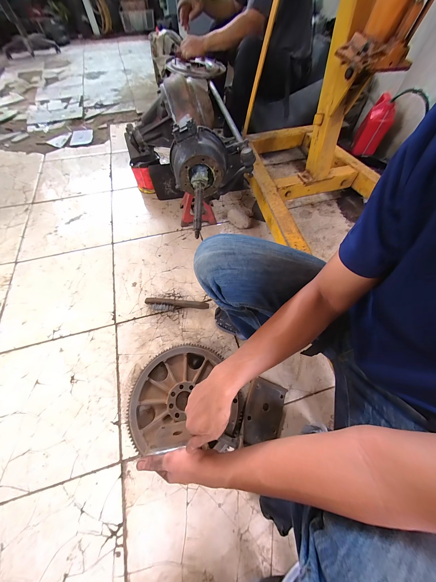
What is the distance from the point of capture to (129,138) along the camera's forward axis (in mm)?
855

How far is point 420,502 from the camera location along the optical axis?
16.3cm

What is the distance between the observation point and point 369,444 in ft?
0.68

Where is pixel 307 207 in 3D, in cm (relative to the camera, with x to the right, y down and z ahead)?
(47.0, -43.5, 102.7)

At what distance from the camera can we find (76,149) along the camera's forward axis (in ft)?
4.05

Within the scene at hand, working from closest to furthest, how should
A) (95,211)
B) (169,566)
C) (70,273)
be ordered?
(169,566)
(70,273)
(95,211)

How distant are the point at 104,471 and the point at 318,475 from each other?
582 mm

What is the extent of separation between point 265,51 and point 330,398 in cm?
135.7

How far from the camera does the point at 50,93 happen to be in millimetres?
1578

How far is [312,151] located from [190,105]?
1.646ft

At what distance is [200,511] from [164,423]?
0.706 feet

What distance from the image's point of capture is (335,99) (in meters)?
0.66

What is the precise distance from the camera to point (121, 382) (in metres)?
0.62

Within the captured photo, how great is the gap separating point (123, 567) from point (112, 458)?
204 millimetres

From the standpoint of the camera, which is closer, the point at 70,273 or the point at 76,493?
the point at 76,493

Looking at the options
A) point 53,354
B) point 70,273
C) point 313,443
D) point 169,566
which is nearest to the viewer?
point 313,443

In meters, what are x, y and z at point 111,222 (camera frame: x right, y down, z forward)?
(-0.514, -0.331, 0.947)

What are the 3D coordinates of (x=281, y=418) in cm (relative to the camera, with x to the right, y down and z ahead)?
(18.8, 37.7, 57.9)

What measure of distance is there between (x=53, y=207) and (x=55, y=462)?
3.510 ft

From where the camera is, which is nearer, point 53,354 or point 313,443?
point 313,443

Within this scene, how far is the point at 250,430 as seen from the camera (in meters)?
0.54

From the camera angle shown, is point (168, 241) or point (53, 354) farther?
point (168, 241)

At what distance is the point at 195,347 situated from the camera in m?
0.63
